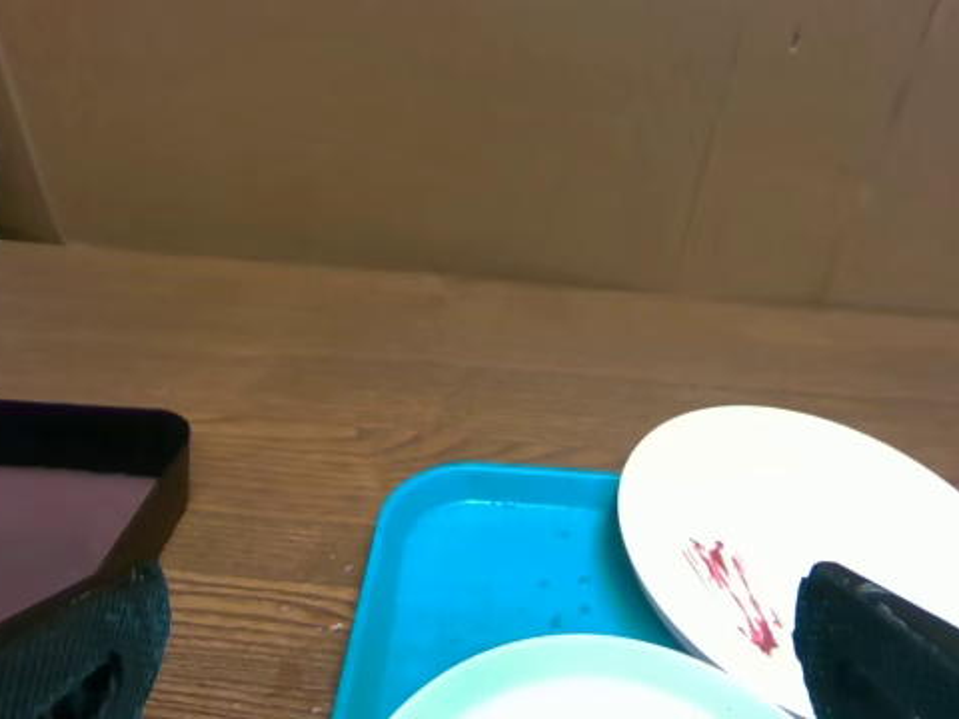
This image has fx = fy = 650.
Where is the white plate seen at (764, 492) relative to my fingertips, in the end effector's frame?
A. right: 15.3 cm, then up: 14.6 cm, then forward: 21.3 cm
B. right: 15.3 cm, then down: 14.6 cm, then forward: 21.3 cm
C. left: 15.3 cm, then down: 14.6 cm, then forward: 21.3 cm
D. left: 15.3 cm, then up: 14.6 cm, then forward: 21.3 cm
B
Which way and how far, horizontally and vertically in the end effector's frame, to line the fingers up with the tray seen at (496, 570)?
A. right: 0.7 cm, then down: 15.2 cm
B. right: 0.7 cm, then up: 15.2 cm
A
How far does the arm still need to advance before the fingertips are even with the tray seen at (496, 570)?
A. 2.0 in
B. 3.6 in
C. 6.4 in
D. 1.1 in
C
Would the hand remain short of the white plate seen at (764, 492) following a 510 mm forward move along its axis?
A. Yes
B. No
B
